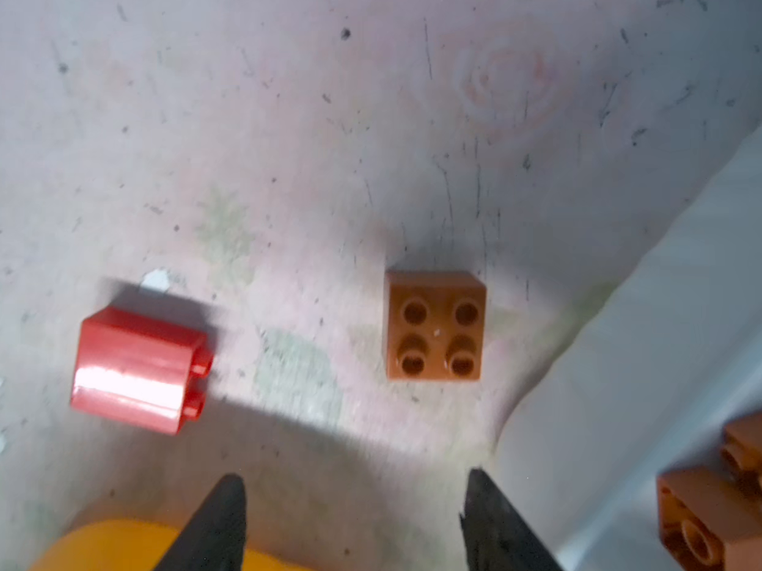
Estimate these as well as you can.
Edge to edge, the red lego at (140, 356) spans 40 mm.
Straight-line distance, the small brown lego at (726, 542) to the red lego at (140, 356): 202 mm.
